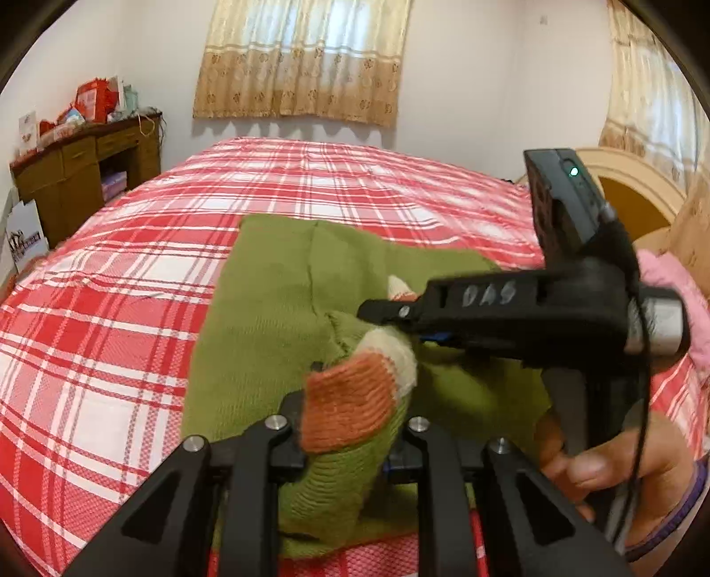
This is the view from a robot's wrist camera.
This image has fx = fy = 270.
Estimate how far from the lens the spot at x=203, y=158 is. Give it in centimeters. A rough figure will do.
about 65 centimeters
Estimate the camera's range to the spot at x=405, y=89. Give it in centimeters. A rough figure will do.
about 153 centimeters
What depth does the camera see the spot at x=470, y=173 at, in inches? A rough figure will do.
about 45 inches
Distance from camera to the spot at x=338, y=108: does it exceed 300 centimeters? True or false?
false
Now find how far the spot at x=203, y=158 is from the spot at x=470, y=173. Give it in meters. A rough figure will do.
about 1.17 meters
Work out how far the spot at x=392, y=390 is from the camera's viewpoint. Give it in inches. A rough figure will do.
about 3 inches
